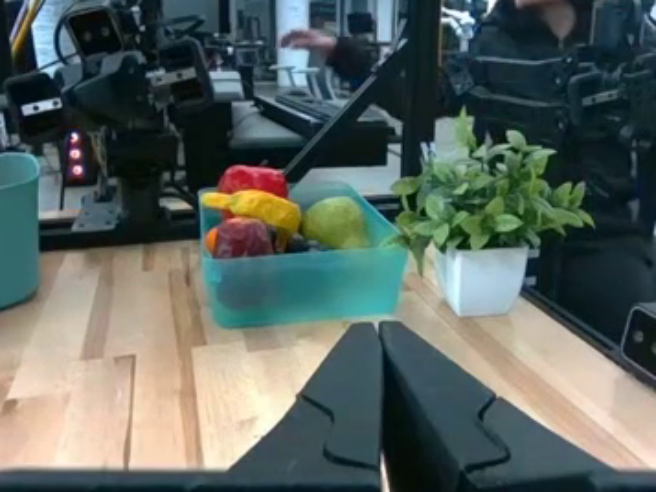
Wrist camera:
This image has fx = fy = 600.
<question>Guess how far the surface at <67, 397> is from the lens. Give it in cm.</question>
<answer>42.1 centimeters</answer>
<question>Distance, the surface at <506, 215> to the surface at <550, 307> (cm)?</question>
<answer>13.2 centimeters</answer>
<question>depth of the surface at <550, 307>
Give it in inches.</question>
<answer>21.9 inches</answer>
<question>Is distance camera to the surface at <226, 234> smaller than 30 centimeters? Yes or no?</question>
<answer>No</answer>
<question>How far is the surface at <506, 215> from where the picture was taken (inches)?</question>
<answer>18.7 inches</answer>
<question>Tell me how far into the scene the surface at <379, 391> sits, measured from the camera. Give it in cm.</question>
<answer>7.7 centimeters</answer>
